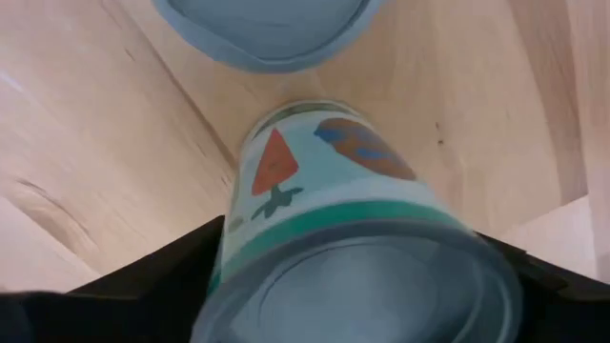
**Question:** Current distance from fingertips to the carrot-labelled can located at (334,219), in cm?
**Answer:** 5.3 centimeters

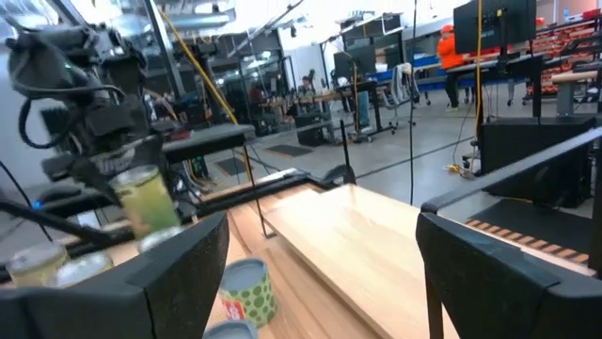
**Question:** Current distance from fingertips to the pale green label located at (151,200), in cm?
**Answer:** 38.2 centimeters

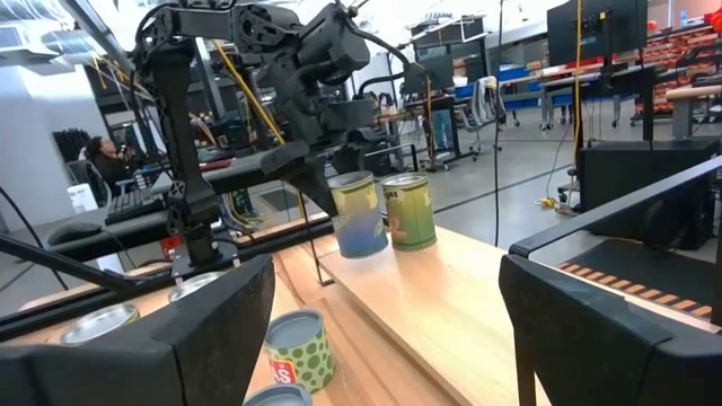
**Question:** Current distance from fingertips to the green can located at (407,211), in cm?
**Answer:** 40.3 centimeters

